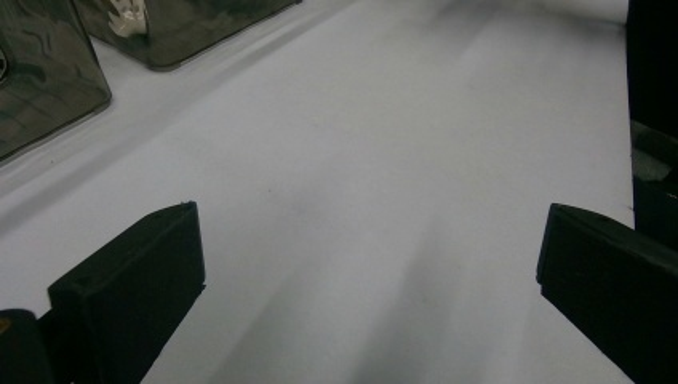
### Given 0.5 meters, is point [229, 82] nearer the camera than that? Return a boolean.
true

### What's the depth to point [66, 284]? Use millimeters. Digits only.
54

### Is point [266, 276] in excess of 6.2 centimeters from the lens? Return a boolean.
true

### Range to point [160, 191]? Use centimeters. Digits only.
14.7

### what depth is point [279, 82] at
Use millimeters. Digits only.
208

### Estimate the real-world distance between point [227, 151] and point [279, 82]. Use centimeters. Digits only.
6.4

